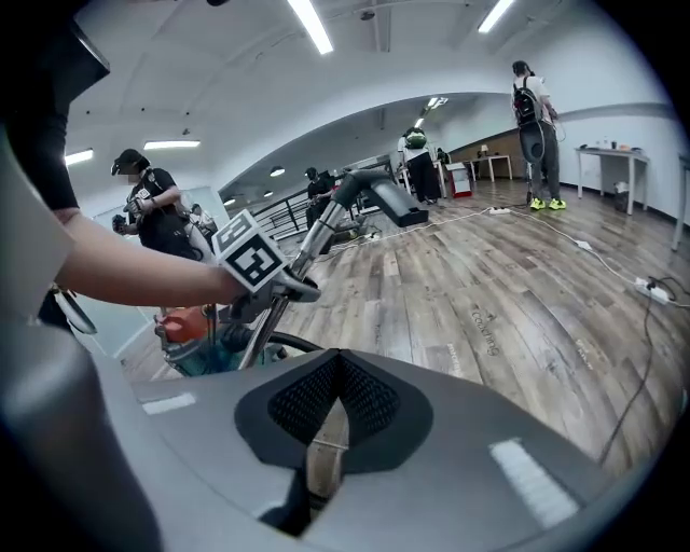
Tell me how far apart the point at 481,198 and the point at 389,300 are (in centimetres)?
266.0

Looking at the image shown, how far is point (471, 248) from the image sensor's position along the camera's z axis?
37.42 inches

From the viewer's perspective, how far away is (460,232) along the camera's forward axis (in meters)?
1.22

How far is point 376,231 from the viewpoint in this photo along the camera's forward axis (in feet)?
6.58

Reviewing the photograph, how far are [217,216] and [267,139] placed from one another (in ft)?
8.26

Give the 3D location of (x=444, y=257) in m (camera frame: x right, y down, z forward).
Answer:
(0.680, -0.091, 0.975)

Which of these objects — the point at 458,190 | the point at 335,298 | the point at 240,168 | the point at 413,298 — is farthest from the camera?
the point at 240,168

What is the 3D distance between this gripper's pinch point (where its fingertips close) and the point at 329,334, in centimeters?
67.0

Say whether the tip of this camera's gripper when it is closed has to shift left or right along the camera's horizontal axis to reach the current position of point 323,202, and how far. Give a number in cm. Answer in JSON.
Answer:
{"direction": "left", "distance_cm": 33.0}

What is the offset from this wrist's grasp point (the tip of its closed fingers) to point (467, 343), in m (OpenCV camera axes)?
(0.439, 0.198, 0.347)

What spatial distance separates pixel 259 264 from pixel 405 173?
3.37m

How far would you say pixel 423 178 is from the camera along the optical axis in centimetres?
239.5

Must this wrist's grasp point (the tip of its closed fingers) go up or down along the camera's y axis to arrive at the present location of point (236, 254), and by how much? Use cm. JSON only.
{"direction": "up", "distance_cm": 7.2}

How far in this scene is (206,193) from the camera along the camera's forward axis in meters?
3.53

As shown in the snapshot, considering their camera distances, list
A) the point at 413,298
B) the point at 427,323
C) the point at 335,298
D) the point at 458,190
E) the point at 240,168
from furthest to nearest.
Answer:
the point at 240,168
the point at 458,190
the point at 335,298
the point at 413,298
the point at 427,323

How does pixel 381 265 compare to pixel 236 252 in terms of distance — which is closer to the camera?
pixel 236 252

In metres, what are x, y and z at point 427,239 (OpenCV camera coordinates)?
(0.740, -0.269, 1.307)

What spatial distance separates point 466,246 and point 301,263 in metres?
1.21

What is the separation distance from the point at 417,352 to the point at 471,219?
1638 millimetres

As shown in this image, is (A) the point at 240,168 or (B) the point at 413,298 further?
(A) the point at 240,168

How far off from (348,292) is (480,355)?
73.6 cm

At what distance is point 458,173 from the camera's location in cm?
232.0

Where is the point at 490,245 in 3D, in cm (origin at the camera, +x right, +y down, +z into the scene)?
(102.7, -17.8, 89.6)

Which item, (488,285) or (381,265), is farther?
(381,265)

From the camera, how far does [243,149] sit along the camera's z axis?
10.529ft

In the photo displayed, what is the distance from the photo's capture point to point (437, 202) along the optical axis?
259.3 centimetres

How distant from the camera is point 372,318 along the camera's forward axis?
2.403ft
